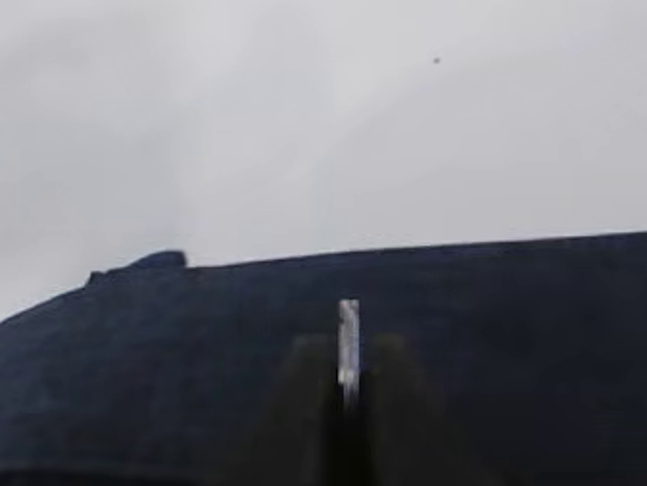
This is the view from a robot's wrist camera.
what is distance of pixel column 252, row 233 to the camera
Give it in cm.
43.8 cm

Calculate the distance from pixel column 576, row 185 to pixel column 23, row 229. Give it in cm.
27.0 cm

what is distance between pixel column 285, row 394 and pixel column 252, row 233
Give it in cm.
33.8 cm

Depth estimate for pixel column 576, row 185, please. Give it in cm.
40.7 cm

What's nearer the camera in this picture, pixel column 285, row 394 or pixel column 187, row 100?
pixel column 285, row 394

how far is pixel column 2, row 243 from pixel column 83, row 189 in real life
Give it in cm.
4.7 cm

